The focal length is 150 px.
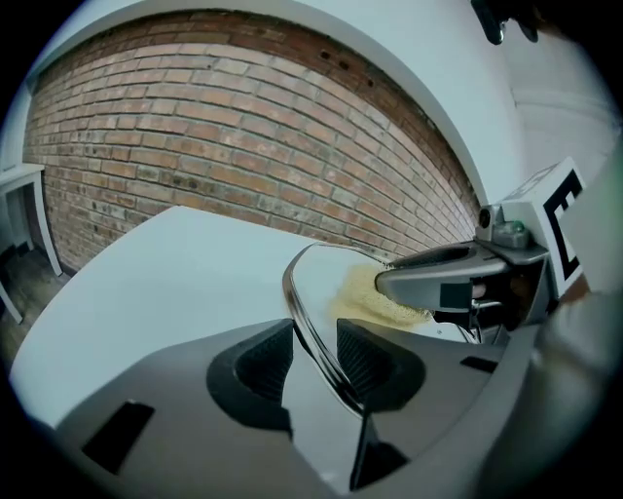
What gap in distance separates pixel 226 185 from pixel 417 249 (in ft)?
3.442

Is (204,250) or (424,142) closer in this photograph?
(204,250)

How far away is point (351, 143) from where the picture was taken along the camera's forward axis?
456mm

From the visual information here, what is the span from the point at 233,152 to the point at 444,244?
54.63 inches

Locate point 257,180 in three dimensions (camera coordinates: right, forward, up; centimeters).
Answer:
(-18.3, 44.0, 21.8)

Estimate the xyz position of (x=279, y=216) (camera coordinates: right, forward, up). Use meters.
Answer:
(-0.121, 0.517, 0.110)

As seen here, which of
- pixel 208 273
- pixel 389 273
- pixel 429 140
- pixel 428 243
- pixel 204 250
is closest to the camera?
pixel 389 273

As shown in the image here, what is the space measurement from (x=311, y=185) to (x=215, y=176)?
1.067 ft

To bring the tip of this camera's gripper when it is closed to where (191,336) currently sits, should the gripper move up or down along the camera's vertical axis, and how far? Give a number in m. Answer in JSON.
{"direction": "down", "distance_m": 0.032}

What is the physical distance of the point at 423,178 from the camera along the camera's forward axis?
0.598 m

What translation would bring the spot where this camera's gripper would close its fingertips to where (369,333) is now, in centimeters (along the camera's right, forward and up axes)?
(2.1, -4.3, 0.8)

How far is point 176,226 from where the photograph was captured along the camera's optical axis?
9.02 inches

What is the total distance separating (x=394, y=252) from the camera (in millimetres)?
773

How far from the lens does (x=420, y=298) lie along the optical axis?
95 mm

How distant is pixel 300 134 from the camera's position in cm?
40.4

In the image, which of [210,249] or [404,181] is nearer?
[210,249]

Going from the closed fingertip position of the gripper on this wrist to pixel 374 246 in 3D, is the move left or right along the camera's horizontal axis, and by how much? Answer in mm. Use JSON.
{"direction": "right", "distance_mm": 298}

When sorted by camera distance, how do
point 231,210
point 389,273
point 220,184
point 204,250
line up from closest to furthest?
point 389,273, point 204,250, point 220,184, point 231,210

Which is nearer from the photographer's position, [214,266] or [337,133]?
[214,266]

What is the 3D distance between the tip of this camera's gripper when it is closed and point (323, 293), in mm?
146

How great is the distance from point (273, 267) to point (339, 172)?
424 millimetres

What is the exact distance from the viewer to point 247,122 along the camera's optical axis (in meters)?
0.347

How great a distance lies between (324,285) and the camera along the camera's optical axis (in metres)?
0.277

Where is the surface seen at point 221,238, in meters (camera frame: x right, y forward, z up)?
(-0.185, 0.268, 0.018)

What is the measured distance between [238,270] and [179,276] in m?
0.086

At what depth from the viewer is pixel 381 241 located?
70.3cm

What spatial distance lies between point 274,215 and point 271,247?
22.5 cm
